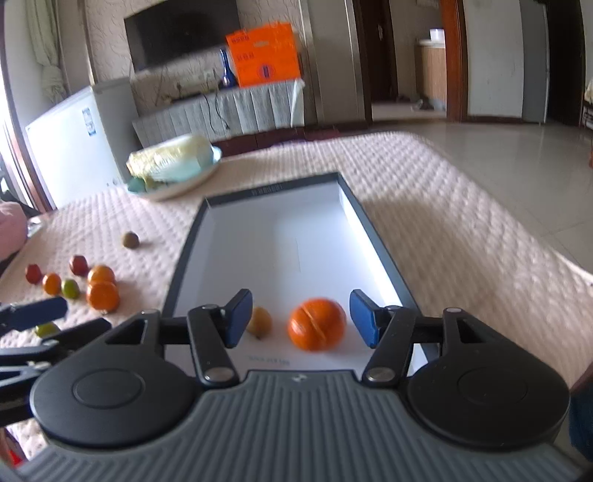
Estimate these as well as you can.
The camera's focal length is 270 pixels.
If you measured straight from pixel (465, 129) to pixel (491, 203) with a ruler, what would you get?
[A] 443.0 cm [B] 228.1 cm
B
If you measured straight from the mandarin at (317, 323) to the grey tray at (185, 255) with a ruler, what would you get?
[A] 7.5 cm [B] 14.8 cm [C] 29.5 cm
B
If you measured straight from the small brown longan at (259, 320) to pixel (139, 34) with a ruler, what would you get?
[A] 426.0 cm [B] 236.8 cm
B
